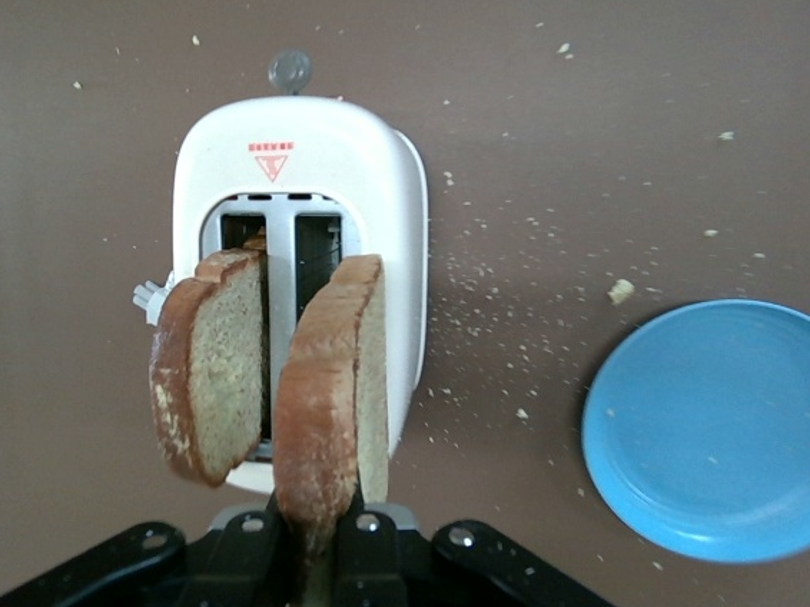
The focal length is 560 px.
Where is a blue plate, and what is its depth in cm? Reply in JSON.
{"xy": [697, 435], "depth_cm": 41.9}
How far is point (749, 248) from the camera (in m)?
0.400
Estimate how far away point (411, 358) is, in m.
0.325
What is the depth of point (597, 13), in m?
0.397
